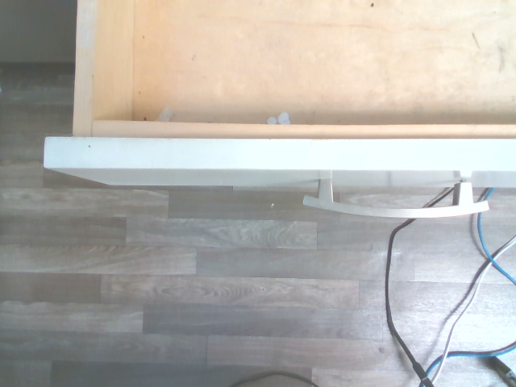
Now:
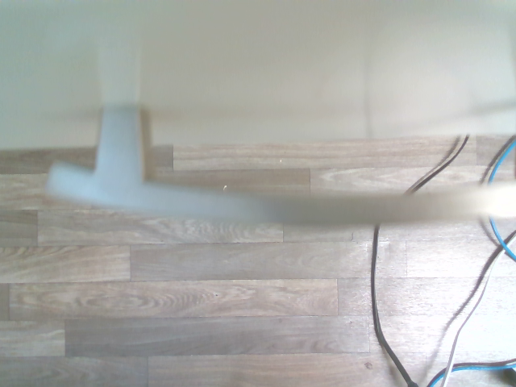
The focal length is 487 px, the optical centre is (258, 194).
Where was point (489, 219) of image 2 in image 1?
[480, 237]
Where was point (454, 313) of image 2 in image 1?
[450, 311]
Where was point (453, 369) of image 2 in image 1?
[448, 356]
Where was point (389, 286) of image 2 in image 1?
[399, 288]
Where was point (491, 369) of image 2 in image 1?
[479, 357]
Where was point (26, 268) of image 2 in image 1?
[115, 262]
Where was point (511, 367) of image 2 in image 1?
[495, 355]
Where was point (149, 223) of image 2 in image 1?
[212, 231]
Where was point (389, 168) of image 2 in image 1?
[401, 195]
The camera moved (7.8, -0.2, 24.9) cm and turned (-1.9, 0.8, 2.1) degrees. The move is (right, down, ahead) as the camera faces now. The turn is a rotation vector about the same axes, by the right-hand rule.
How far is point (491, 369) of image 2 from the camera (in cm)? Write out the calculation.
Same point in image 1: (479, 357)
Lens distortion: small
Corrected for the turn = (479, 357) rotated by (1.9, -0.8, -2.1) degrees = (474, 330)
Disparity in y = 330 - 369 = -39 px
Pixels from centre = 330 - 194 = 136 px
Depth = (focal length * move down - pixels from centre * move ahead) / disparity = (487 * (-0.2) - 136 * 24.9) / (-39) = (-97.4 - 3386.4) / (-39) = -3483.8 / (-39) = 89.3 cm
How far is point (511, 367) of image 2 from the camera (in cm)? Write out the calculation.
Same point in image 1: (495, 355)
Lens distortion: small
Corrected for the turn = (495, 355) rotated by (1.9, -0.8, -2.1) degrees = (490, 328)
Disparity in y = 328 - 367 = -39 px
Pixels from centre = 328 - 194 = 134 px
Depth = (focal length * move down - pixels from centre * move ahead) / disparity = (487 * (-0.2) - 134 * 24.9) / (-39) = (-97.4 - 3336.6) / (-39) = -3434 / (-39) = 88.1 cm
